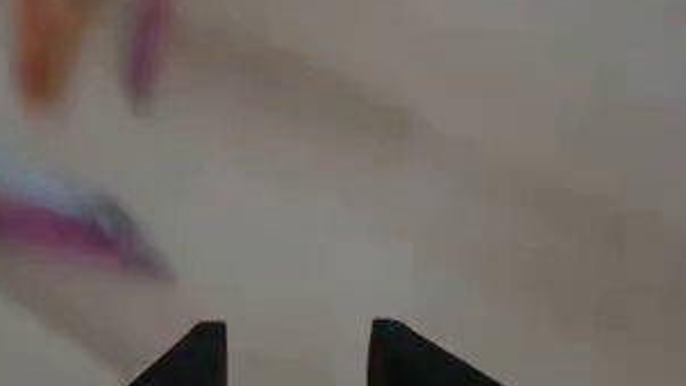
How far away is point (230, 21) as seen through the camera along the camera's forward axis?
0.898 ft

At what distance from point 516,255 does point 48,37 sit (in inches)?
7.89

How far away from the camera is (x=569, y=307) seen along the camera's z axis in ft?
0.793

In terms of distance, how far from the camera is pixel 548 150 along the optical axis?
24.4 centimetres

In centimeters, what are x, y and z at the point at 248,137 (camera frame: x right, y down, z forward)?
(-3.5, -2.0, 27.1)

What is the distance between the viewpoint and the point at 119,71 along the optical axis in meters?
0.286

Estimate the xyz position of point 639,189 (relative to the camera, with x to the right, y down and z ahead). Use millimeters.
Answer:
(87, -1, 237)

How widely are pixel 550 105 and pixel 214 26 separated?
0.122 meters

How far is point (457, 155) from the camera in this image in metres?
0.251

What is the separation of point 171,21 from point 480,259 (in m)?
0.144

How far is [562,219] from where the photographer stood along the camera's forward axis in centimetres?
24.3

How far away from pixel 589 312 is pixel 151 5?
190mm

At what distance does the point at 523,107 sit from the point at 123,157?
0.149 m

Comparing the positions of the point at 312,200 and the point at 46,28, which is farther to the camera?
the point at 46,28

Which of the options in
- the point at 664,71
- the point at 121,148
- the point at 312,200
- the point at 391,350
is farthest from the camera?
the point at 121,148

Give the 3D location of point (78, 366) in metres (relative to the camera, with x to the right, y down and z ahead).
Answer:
(-0.109, 0.072, 0.290)

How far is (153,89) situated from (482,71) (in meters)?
0.122

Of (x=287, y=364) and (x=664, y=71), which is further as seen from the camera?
(x=287, y=364)

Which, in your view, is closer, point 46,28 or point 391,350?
point 391,350

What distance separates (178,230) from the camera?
27.9cm

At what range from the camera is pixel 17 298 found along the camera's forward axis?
0.980 ft

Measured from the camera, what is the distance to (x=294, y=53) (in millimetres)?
267

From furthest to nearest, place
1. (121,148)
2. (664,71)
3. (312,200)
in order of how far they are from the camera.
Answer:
1. (121,148)
2. (312,200)
3. (664,71)
